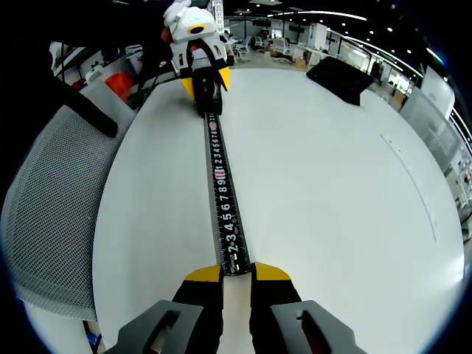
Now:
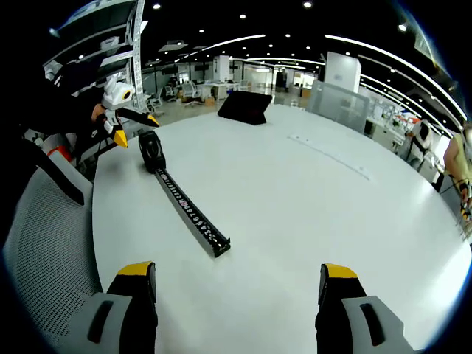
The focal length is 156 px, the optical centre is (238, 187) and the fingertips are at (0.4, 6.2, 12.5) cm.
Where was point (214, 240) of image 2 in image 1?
[233, 244]
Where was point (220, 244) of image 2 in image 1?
[236, 257]
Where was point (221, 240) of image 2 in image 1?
[241, 249]
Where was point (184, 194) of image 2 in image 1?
[227, 160]
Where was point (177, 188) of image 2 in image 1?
[222, 147]
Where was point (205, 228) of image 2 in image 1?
[228, 221]
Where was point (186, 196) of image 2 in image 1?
[228, 164]
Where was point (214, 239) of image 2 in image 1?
[234, 243]
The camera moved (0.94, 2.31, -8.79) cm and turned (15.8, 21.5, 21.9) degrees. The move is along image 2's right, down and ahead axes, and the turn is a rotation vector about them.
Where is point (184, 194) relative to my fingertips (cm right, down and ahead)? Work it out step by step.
In image 1: (227, 160)
Lens distortion: small
With the camera's turn undone = (227, 160) rotated by (-15.8, -21.5, -21.9) degrees = (163, 221)
Disparity in y = 221 - 194 = 27 px
Pixels from centre = 221 - 187 = 34 px
Depth = (focal length × move down - pixels from centre × move ahead) / disparity = (156 × 2.31 - 34 × (-8.79)) / 27 = (360.36 - (-298.86)) / 27 = 659.22 / 27 = 24.4 cm
Right of the camera ≈ -8.7 cm
Down from the camera ≈ 1.1 cm
Offset = (right, down, depth) - fingertips = (-8.7, 1.1, 24.4) - (0.4, 6.2, 12.5) = (-9.1, -5.1, 11.9) cm
Between the fingers? no
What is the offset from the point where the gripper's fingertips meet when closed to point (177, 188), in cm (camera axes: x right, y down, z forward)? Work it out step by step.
In image 1: (222, 147)
Lens distortion: too large to triangulate
Estimated depth ≈ 26.3 cm
Right of the camera ≈ -10.8 cm
Down from the camera ≈ 0.2 cm
Offset = (right, down, depth) - fingertips = (-10.8, 0.2, 26.3) - (0.4, 6.2, 12.5) = (-11.2, -6.0, 13.8) cm
Between the fingers? no
